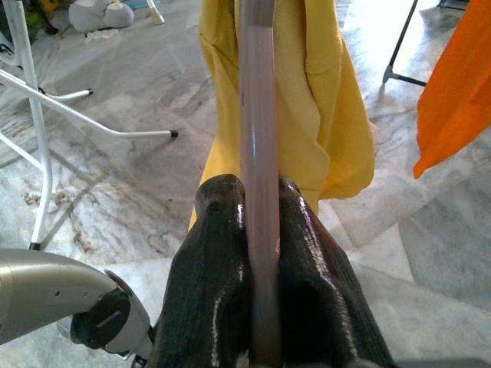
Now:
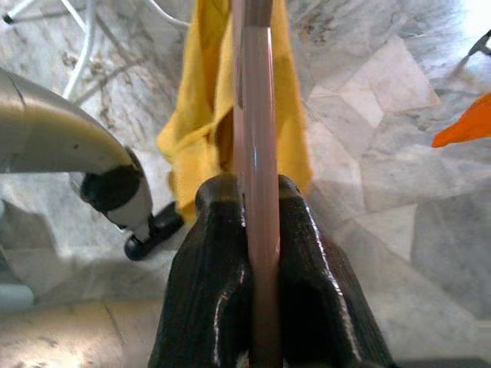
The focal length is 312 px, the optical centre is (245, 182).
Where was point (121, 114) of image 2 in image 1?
[95, 234]
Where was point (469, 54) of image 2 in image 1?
[384, 82]
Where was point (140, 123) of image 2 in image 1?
[116, 237]
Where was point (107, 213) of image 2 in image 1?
[105, 347]
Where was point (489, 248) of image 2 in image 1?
[476, 241]
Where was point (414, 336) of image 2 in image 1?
[451, 357]
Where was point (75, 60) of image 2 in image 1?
[38, 197]
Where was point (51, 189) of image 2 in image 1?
[40, 337]
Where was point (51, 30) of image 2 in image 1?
[8, 177]
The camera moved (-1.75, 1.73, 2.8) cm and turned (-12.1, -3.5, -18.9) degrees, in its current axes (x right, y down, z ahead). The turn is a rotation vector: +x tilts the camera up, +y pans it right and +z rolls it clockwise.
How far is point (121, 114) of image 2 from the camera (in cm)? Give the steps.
Match in image 1: (95, 234)
Lens distortion: small
Without the rotation = (95, 234) rotated by (12.1, 3.5, 18.9) degrees = (119, 121)
Disparity in y = 121 − 114 = 7 px, too small to triangulate
Depth ≈ 94.5 cm
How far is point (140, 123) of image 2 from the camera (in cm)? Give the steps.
Match in image 1: (116, 237)
Lens distortion: small
Without the rotation = (116, 237) rotated by (12.1, 3.5, 18.9) degrees = (138, 131)
Disparity in y = 131 − 123 = 8 px, too small to triangulate
Depth ≈ 93.2 cm
